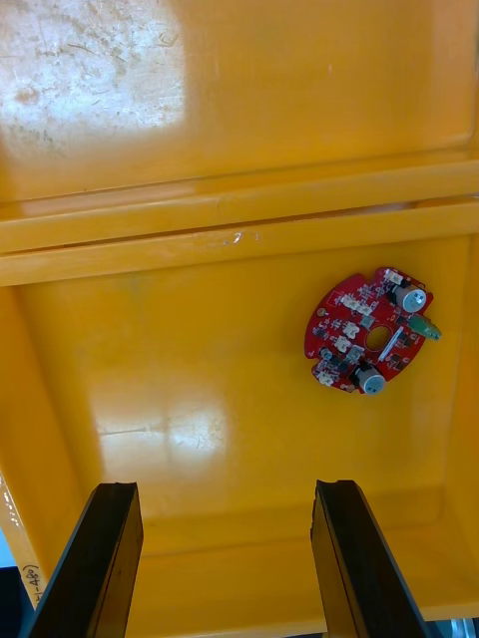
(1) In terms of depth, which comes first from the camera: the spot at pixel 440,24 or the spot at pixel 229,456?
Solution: the spot at pixel 440,24
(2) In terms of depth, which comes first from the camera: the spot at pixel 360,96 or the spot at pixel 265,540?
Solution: the spot at pixel 360,96
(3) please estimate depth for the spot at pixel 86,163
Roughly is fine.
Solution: approx. 9 inches
